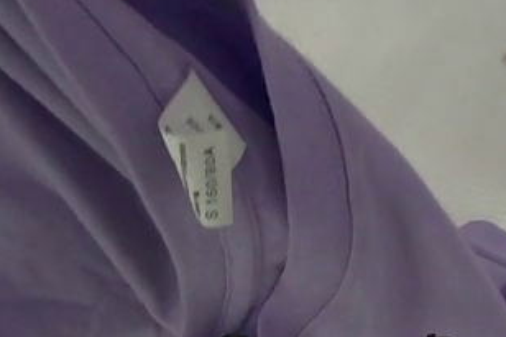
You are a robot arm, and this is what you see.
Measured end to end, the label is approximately 3.4 cm.
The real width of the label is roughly 1.8 cm.
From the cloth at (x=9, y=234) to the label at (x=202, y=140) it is 6.8 cm.
